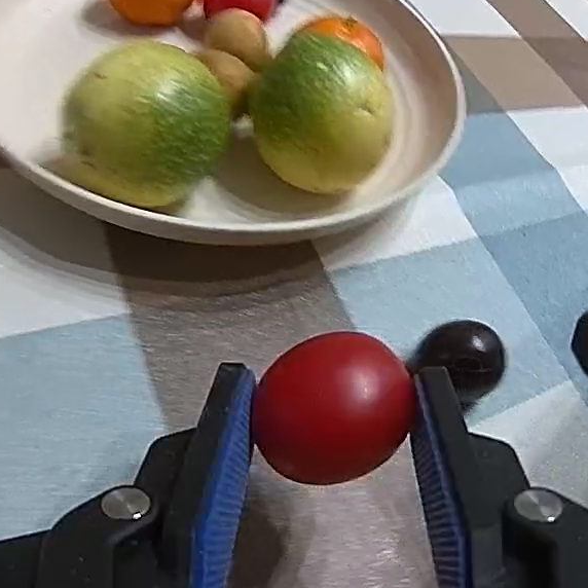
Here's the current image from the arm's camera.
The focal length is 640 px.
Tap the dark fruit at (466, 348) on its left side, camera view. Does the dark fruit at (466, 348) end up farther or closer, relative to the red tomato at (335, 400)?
farther

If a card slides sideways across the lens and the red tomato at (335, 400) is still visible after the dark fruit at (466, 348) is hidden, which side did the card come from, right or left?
right

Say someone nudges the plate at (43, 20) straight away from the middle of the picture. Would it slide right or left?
left

